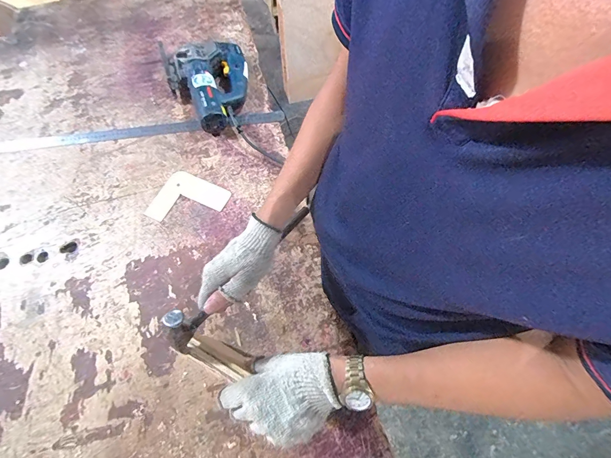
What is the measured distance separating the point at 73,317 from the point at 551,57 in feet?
2.40

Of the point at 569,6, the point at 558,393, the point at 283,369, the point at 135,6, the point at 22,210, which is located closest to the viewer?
the point at 569,6

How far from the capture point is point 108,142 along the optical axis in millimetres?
720

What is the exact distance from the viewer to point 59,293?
59.8cm

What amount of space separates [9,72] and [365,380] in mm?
1212

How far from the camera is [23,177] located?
684 millimetres

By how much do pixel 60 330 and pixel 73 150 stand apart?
38.9 cm

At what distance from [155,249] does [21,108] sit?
54.3 centimetres

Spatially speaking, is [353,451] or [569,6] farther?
[353,451]

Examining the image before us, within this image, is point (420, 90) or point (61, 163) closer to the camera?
point (420, 90)

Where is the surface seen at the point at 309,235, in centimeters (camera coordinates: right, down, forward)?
(0.8, 1.4, 64.8)

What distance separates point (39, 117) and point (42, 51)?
30.1 cm

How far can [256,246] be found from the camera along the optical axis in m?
0.41

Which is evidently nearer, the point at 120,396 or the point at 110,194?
the point at 120,396

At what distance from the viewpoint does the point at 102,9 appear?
0.89 metres

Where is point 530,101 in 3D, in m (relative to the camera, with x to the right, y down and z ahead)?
(0.099, -0.056, 0.141)

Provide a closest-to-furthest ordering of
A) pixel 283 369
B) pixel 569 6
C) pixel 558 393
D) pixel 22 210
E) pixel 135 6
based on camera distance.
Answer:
pixel 569 6, pixel 558 393, pixel 283 369, pixel 22 210, pixel 135 6

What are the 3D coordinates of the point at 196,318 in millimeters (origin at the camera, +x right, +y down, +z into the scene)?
(-134, 111, 393)

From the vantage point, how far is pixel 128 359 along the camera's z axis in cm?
55.4

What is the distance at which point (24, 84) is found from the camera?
2.801 ft

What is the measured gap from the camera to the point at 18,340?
22.22 inches

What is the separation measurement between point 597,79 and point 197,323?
402 mm

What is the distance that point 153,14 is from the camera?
0.88 metres
